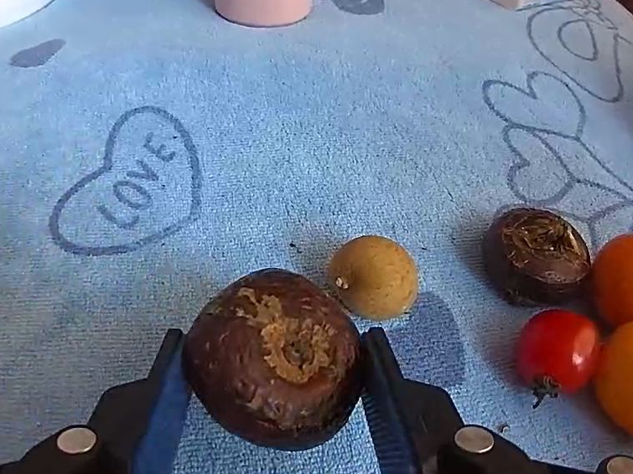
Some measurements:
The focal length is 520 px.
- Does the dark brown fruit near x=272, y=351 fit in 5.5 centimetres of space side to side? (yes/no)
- yes
